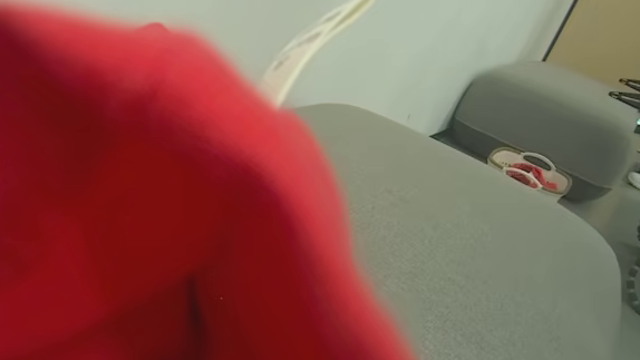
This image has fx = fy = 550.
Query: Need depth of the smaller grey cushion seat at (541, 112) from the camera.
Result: 1.710 meters.
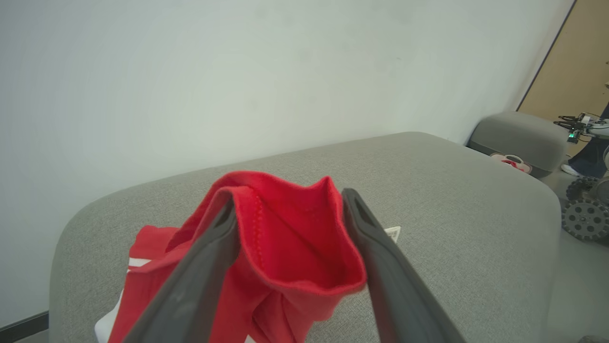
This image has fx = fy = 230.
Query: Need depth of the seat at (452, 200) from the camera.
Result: 0.437 meters.
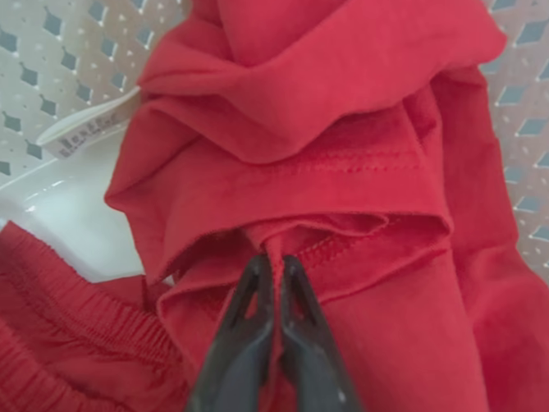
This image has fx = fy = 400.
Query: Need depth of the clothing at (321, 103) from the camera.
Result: 0.094 meters.
